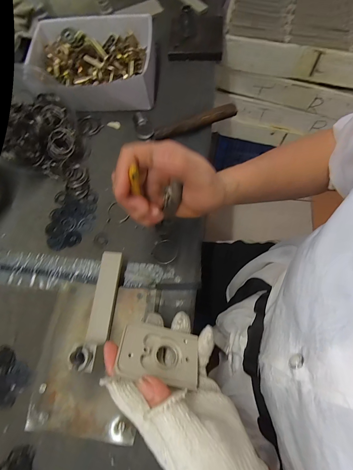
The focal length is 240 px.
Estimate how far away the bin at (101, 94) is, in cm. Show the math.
Endpoints: (24, 62), (156, 62)
Physical span ≈ 22.3 cm
Apparent span = 156 - 24 = 132 px
Depth = focal length · physical span / apparent span = 240 · 22.3 / 132 = 40.5 cm
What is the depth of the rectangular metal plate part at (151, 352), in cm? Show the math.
Endpoints: (118, 348), (198, 362)
Physical span ≈ 7.9 cm
Apparent span = √((198 - 118)² + (362 - 348)²) = 81 px
Depth = focal length · physical span / apparent span = 240 · 7.9 / 81 = 23.4 cm
